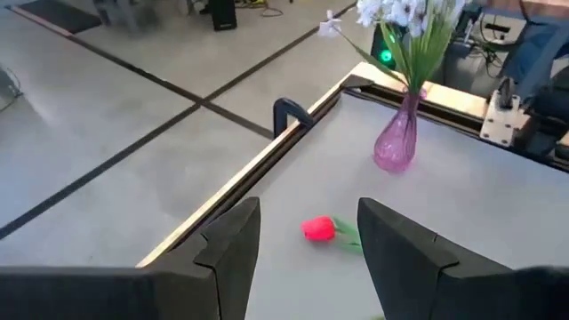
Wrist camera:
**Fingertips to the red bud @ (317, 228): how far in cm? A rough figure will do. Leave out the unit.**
30

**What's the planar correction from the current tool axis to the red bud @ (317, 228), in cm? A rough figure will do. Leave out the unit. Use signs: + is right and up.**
(3, -17)

